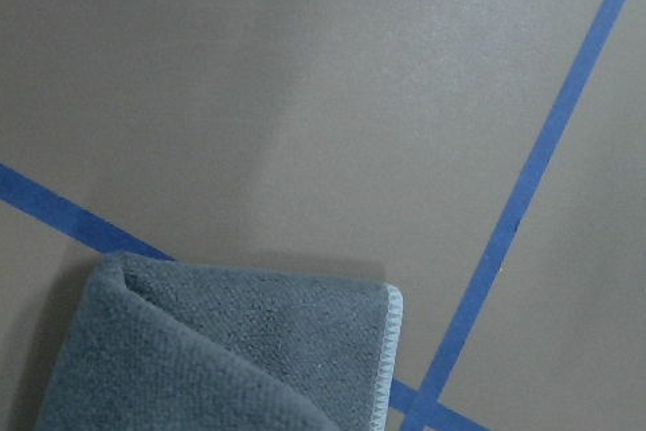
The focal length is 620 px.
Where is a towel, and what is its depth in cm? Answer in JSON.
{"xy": [200, 373], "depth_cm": 18.7}
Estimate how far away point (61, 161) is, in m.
0.211
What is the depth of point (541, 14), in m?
0.266
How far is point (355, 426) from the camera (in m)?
0.217
